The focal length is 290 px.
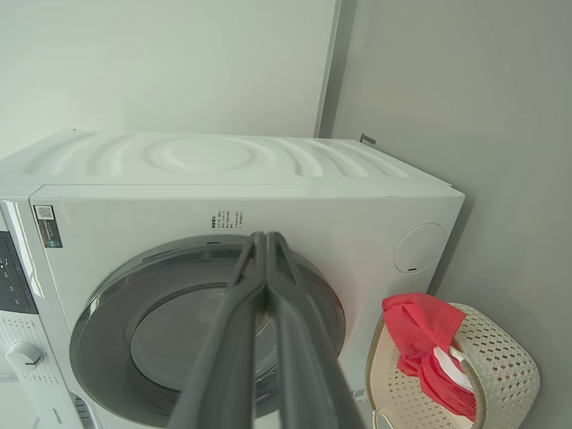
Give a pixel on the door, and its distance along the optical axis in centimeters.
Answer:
(100, 333), 39.9 centimeters

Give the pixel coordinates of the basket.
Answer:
(506, 369)

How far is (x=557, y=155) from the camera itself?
40.4cm

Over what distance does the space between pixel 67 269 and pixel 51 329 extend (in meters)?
0.122

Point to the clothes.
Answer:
(423,333)

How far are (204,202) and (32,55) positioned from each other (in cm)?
71.0

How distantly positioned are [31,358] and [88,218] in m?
0.274

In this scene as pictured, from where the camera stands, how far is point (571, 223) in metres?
0.393

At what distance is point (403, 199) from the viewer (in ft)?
1.462

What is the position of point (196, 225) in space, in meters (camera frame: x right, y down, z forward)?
(-0.124, 0.014, 0.398)

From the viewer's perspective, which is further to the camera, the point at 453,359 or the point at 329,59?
the point at 329,59

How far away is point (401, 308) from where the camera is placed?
459 millimetres

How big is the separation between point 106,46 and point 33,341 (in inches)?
27.52

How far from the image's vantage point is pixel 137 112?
796 mm

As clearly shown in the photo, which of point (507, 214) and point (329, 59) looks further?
point (329, 59)

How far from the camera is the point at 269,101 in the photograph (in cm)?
87.4

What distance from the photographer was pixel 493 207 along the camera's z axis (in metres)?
0.489

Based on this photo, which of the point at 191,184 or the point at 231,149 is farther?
the point at 231,149

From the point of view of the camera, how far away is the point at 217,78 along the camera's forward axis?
31.94 inches

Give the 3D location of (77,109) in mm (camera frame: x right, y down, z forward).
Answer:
(-566, -286, 754)
